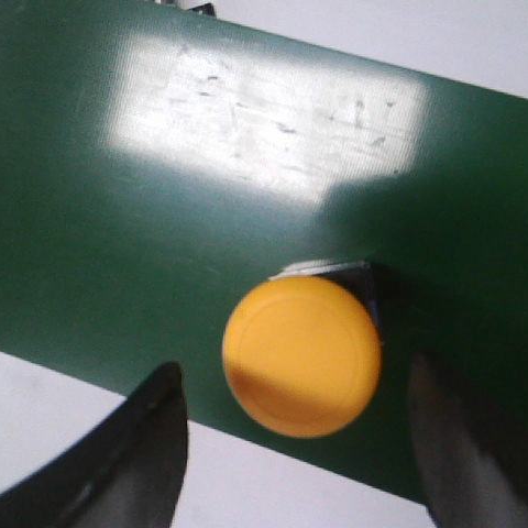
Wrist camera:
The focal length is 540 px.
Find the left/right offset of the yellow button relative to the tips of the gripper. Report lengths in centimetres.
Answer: left: 0.1cm
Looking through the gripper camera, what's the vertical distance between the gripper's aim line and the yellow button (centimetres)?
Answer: up: 1.2cm
